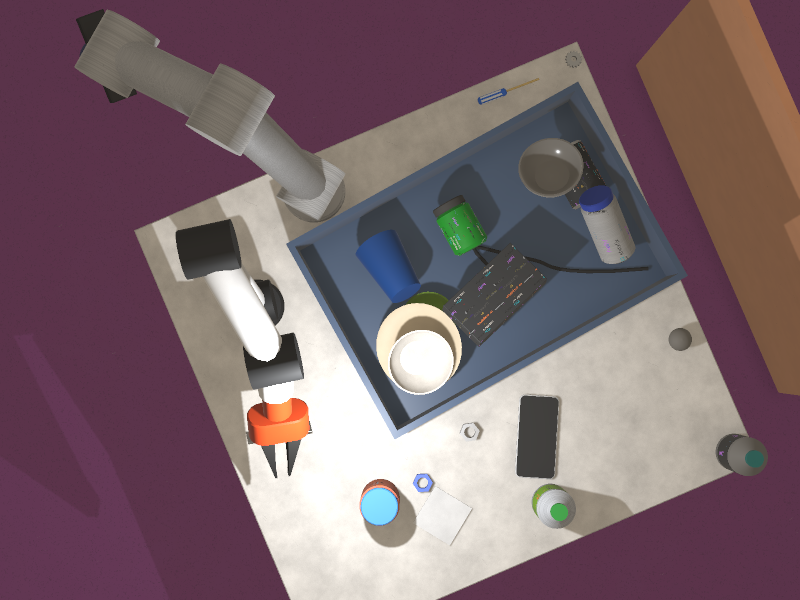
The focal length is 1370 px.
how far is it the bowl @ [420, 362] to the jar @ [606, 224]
0.42 m
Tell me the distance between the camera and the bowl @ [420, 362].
2.51 m
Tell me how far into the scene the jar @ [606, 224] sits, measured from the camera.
2.45 m
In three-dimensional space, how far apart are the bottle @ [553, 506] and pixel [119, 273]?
1.43 m
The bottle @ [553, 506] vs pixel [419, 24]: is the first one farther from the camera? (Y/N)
N
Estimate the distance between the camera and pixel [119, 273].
3.37 m
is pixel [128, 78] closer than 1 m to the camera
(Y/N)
N
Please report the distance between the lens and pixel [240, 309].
2.04 m
